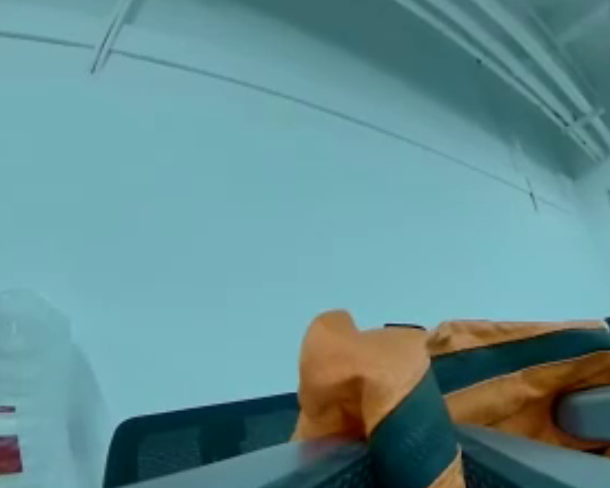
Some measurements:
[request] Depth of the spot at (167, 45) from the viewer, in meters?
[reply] 1.110 m.
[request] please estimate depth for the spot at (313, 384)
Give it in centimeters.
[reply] 9.8 cm.
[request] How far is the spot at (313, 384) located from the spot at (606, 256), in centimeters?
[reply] 363.9 cm.
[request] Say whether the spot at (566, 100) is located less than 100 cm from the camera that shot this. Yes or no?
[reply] No.
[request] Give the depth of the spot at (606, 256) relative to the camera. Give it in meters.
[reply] 2.363 m.
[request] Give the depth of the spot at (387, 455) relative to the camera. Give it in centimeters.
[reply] 7.7 cm.
